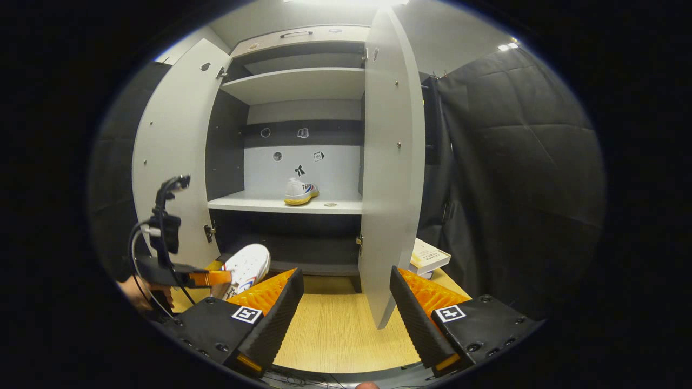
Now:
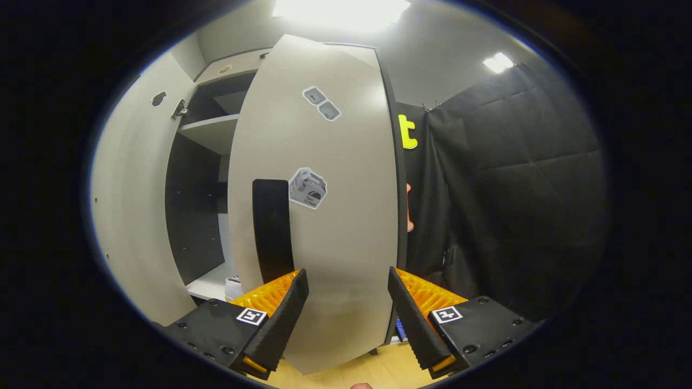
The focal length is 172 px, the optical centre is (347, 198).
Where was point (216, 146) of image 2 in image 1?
[246, 98]
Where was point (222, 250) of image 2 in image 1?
[243, 178]
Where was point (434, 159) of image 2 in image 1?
[440, 117]
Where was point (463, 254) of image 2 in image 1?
[462, 210]
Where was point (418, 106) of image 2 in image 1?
[430, 74]
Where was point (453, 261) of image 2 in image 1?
[453, 216]
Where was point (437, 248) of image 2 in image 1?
[438, 201]
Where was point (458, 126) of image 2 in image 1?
[462, 91]
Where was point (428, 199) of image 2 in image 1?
[432, 154]
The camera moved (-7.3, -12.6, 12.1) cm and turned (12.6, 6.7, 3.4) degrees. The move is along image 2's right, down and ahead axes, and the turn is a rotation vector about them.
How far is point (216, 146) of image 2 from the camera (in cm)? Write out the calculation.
In image 1: (246, 98)
Lens distortion: too large to triangulate
Depth by eye ≈ 37.1 cm
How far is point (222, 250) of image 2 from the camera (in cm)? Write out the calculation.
In image 1: (243, 178)
Lens distortion: too large to triangulate
Depth by eye ≈ 45.0 cm
